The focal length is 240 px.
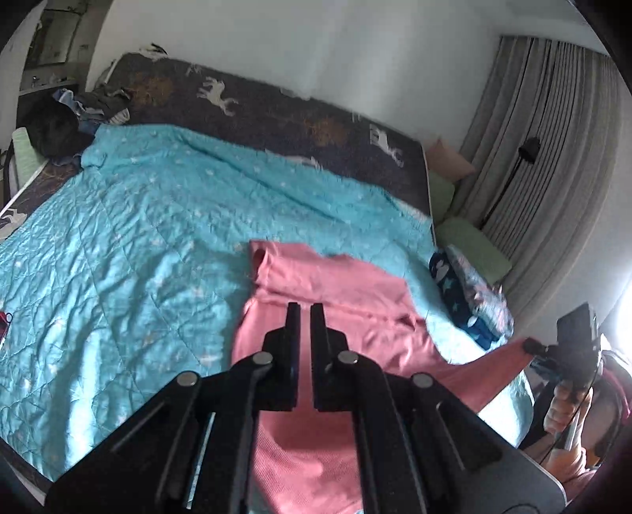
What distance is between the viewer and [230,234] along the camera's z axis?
0.496 meters

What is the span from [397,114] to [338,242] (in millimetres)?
1153

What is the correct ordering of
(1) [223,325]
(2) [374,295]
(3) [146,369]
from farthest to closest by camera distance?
(2) [374,295]
(1) [223,325]
(3) [146,369]

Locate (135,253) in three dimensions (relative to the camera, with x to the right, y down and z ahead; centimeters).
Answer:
(-35.7, 0.6, 41.4)

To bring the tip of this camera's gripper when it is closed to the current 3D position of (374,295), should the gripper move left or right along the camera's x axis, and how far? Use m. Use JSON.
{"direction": "right", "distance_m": 0.139}

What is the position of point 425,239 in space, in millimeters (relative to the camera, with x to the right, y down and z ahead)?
(613, -60, 1142)

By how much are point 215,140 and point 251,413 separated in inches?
40.62

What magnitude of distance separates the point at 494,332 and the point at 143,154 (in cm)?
127.7

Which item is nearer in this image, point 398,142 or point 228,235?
point 228,235

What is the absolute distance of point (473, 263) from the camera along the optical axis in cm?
106.7

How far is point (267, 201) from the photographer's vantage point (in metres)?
0.816

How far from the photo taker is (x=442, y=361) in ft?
1.227

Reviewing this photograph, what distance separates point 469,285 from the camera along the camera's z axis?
0.528 metres

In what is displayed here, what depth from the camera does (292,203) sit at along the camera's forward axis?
2.813 feet

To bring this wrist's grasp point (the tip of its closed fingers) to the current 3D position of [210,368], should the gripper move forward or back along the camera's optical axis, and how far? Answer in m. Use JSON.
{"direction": "forward", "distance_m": 0.129}

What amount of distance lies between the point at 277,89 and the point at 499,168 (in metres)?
1.428

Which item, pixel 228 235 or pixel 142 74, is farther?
pixel 142 74

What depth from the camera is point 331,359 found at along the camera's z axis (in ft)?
0.263

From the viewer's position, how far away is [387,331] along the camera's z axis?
39.8 cm

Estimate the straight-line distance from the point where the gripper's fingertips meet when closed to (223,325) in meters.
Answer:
0.232

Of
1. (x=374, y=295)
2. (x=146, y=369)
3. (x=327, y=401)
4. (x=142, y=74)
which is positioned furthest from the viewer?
(x=142, y=74)

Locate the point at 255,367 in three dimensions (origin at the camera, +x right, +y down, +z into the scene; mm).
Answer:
(-17, 39, 72)

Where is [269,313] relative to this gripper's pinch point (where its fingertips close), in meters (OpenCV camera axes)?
(-0.055, 0.060, 0.226)

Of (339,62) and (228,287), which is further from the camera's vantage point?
(339,62)

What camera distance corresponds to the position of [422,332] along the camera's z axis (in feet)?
1.394

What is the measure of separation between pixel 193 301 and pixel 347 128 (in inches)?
46.39

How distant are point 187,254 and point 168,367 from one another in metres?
0.240
